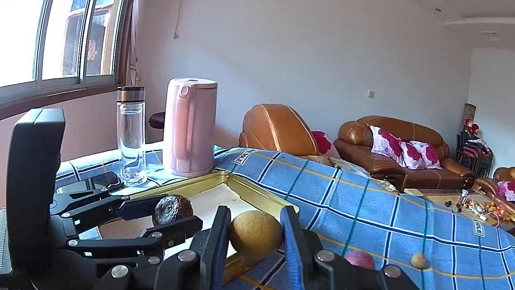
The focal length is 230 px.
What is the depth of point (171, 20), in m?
2.153
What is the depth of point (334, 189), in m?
0.462
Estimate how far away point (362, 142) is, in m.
2.370
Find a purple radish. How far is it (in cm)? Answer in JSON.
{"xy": [357, 258], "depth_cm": 25.3}
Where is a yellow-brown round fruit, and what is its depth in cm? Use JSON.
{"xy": [255, 234], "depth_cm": 10.1}
